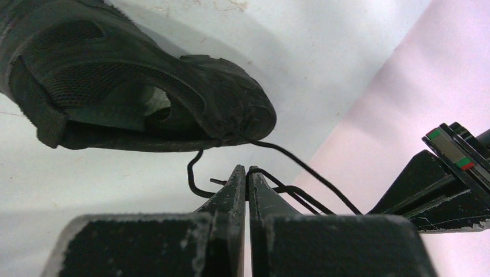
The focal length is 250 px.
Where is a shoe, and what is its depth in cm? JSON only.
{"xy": [106, 93], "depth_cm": 13.3}
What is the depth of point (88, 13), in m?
0.15
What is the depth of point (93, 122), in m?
0.16
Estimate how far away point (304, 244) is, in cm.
3.2
